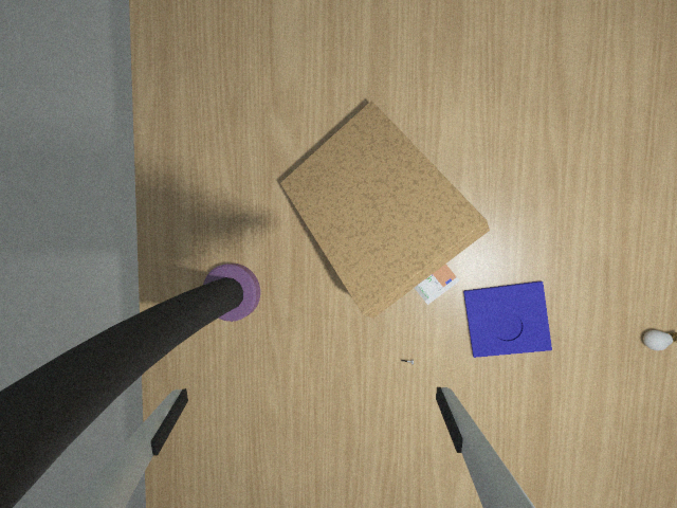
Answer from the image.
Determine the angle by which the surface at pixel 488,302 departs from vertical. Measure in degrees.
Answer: 90°
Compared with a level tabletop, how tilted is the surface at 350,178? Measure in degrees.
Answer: 26°
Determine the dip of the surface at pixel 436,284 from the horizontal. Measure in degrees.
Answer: 0°
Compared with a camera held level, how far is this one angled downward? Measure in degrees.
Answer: 78°
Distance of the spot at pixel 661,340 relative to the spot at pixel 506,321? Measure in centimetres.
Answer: 18.0 centimetres
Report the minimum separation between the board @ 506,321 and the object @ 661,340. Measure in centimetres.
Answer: 10.9 centimetres
